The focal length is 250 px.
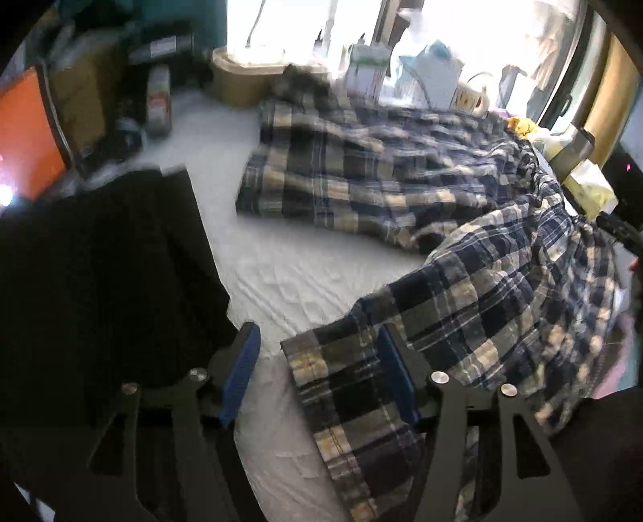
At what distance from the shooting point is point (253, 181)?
155mm

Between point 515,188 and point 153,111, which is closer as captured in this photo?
point 153,111

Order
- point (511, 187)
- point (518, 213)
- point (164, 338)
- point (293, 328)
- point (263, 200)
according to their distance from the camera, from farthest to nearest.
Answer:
point (511, 187) > point (518, 213) > point (263, 200) > point (293, 328) > point (164, 338)

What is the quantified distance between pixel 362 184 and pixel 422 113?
223 mm

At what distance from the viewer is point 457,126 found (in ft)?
0.950

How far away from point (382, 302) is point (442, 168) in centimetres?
17.6

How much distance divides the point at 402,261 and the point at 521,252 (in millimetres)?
121

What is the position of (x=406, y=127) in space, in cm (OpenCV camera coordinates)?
(10.7, -17.0, 25.8)

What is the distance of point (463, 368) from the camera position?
0.372ft

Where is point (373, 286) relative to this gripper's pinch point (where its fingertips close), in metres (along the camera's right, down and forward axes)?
(0.032, -0.023, 0.013)

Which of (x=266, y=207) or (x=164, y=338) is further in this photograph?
(x=266, y=207)

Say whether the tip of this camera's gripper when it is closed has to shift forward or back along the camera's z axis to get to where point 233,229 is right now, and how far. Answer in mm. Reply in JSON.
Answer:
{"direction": "forward", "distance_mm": 22}

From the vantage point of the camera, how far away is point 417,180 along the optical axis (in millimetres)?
197

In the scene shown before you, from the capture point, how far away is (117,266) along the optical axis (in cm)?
9.9

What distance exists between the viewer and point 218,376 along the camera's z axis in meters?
0.072

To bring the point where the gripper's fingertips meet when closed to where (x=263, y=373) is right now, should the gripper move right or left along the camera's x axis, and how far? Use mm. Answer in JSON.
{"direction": "left", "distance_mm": 26}

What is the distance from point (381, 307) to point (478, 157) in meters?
0.256

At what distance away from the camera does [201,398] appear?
6.2 cm

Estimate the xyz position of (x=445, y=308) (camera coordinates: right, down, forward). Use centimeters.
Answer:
(7.2, 2.5, 12.8)

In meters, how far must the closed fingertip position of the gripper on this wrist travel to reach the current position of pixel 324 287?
0.024

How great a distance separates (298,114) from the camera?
19.4 cm

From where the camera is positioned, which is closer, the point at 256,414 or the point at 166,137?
the point at 256,414

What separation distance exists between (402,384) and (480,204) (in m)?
0.193

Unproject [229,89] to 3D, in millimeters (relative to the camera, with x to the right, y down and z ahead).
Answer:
(-103, -202, 217)

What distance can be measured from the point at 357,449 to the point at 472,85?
25.16 inches

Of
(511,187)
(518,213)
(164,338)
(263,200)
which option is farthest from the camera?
(511,187)

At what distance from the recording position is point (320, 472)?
84 mm
